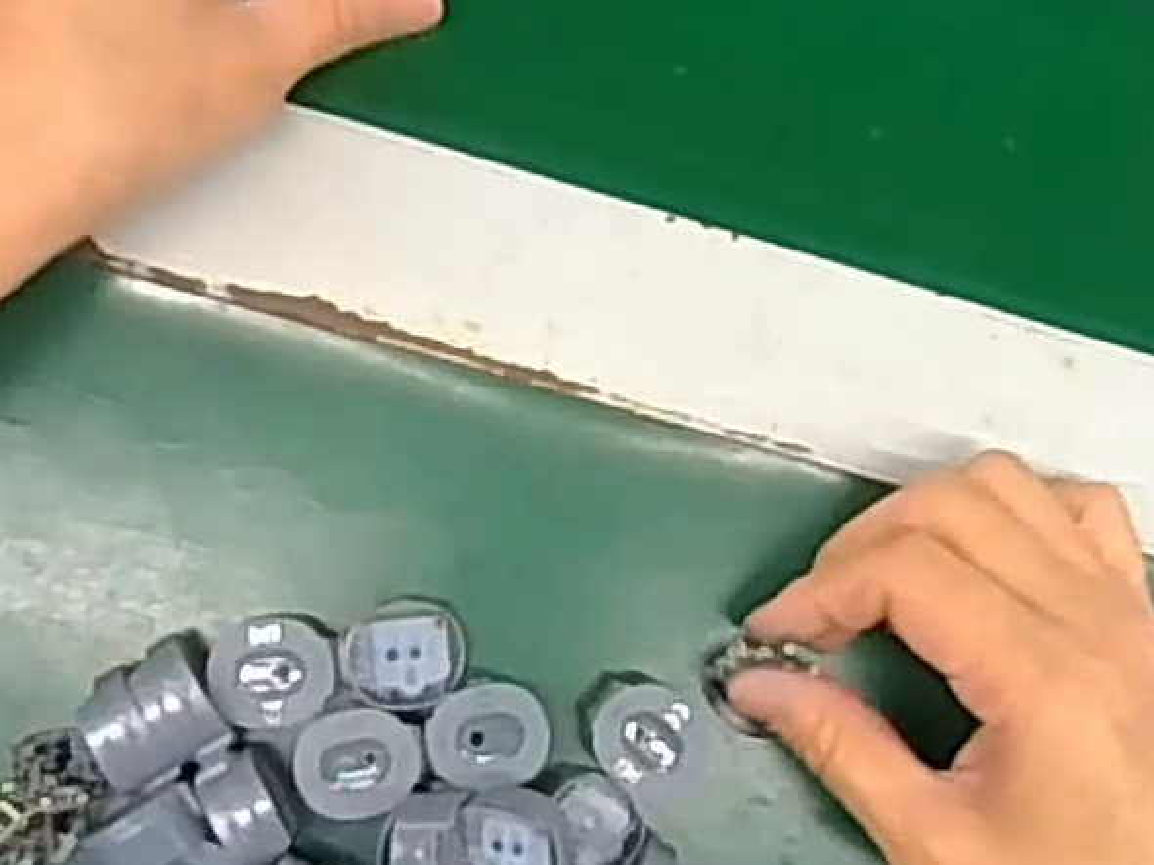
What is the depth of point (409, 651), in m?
0.35
